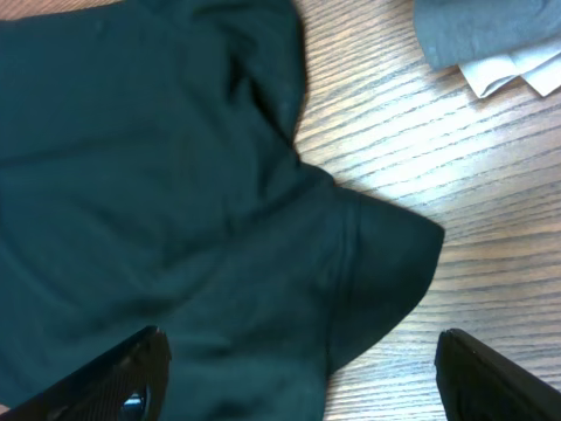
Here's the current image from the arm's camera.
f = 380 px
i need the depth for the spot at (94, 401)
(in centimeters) 6.5 centimeters
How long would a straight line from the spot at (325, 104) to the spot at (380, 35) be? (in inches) 2.2 inches
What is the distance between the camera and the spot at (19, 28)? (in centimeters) 38.3 centimeters
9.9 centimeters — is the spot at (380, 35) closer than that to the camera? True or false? false
